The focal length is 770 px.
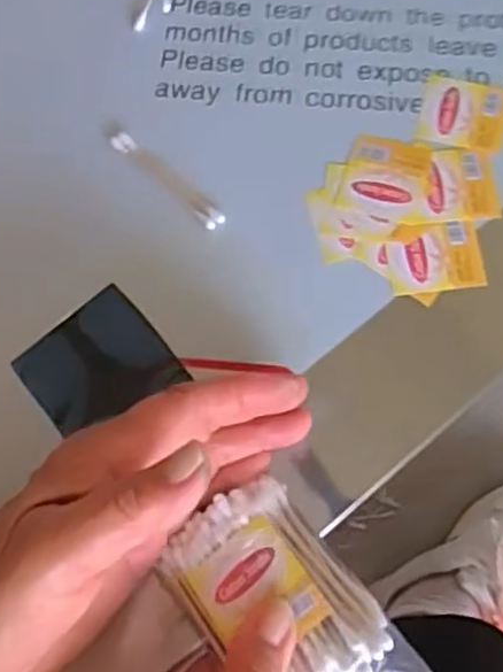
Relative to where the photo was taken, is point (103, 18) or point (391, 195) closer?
point (391, 195)

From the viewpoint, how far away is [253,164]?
381 mm

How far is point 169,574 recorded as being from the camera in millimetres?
314

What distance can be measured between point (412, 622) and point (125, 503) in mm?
407

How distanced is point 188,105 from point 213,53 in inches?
1.39

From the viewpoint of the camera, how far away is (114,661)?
337 mm

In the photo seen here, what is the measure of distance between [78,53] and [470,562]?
508mm

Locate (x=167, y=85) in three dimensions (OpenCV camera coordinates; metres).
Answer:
(-0.045, -0.132, 0.394)

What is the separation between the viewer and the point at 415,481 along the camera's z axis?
0.756m

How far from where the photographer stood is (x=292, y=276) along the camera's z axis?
1.231 ft

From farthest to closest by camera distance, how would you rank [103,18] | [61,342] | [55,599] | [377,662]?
[103,18]
[61,342]
[377,662]
[55,599]

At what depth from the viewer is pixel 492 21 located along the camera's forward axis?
39.3cm

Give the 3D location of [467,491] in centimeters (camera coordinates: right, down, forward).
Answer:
(20.9, 14.8, 75.8)

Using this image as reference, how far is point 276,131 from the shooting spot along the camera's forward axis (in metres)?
0.388

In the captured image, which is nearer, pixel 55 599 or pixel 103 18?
pixel 55 599

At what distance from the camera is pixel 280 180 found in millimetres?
371

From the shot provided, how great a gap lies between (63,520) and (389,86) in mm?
267

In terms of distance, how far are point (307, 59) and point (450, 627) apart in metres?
0.410

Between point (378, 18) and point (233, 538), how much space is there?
274mm

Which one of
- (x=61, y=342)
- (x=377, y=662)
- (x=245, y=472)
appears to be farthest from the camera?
(x=61, y=342)

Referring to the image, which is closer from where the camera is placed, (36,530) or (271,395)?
(36,530)

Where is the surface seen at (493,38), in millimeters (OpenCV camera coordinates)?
(128, -157, 390)

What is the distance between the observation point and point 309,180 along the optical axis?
372mm
